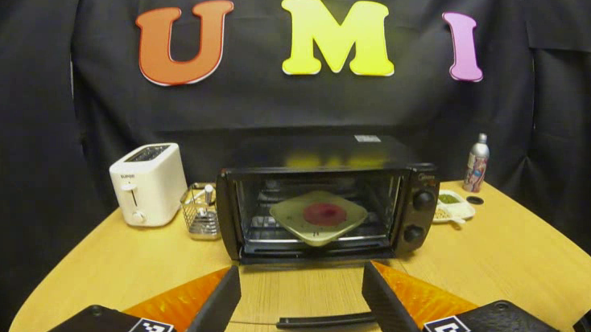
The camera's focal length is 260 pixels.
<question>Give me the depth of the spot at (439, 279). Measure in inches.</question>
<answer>12.7 inches</answer>
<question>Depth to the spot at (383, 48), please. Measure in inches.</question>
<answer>25.7 inches</answer>
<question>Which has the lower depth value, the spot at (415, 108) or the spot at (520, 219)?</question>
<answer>the spot at (520, 219)</answer>
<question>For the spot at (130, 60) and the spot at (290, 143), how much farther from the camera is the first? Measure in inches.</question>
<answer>4.7 inches</answer>
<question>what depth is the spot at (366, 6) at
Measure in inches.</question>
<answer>23.8 inches</answer>
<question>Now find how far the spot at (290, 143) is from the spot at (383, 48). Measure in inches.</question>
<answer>18.8 inches</answer>
